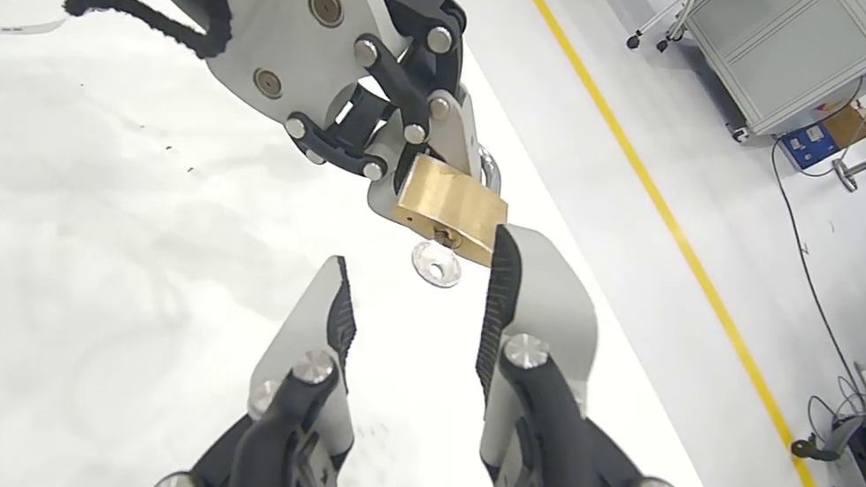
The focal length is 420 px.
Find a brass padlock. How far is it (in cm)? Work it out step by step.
Location: (441, 203)
Endpoints: (438, 241), (470, 176)
Size in the image = √((470 - 438)² + (241 - 176)²) = 72 px
True size ≈ 2.9 cm
Distance from the camera = focal length × true size / size in the image = 420 × 2.9 / 72 = 16.9 cm
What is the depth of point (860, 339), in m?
2.32
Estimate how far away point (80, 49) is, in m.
0.32
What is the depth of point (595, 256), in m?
1.63
